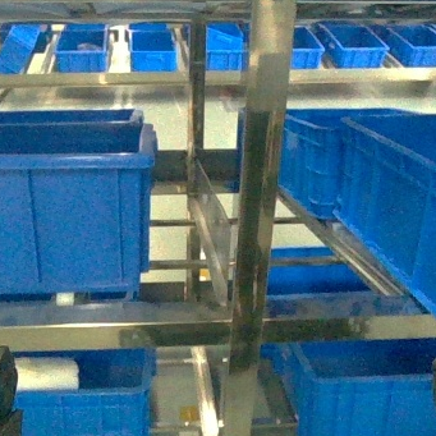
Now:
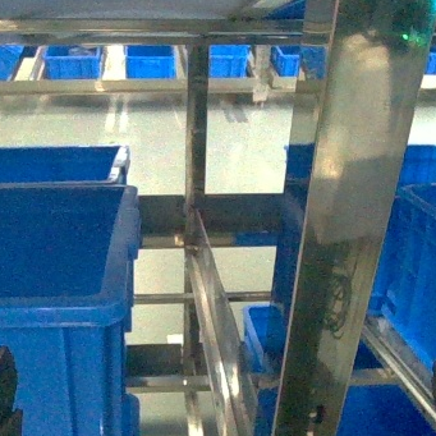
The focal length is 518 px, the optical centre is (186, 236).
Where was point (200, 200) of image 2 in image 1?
[199, 153]
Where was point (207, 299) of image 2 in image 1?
[206, 222]
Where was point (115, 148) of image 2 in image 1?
[130, 110]
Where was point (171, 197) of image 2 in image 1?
[176, 152]
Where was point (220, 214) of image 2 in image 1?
[216, 165]
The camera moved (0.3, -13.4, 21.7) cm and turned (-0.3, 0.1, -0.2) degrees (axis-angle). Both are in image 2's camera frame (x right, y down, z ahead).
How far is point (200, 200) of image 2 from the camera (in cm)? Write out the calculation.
Same point in image 1: (199, 153)
Lens distortion: small
Without the rotation = (199, 153) rotated by (0.3, -0.1, 0.2) degrees = (198, 150)
Disparity in y = 150 - 200 = -50 px
Pixels from centre = 150 - 236 = -86 px
Depth = (focal length * move down - pixels from centre * move ahead) / disparity = (518 * (-13.4) - (-86) * 21.7) / (-50) = (-6941.2 - (-1866.2)) / (-50) = -5075 / (-50) = 101.5 cm
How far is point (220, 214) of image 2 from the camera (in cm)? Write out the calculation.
Same point in image 1: (216, 165)
Lens distortion: small
Without the rotation = (216, 165) rotated by (0.3, -0.1, 0.2) degrees = (215, 162)
Disparity in y = 162 - 214 = -52 px
Pixels from centre = 162 - 236 = -74 px
Depth = (focal length * move down - pixels from centre * move ahead) / disparity = (518 * (-13.4) - (-74) * 21.7) / (-52) = (-6941.2 - (-1605.8)) / (-52) = -5335.4 / (-52) = 102.6 cm
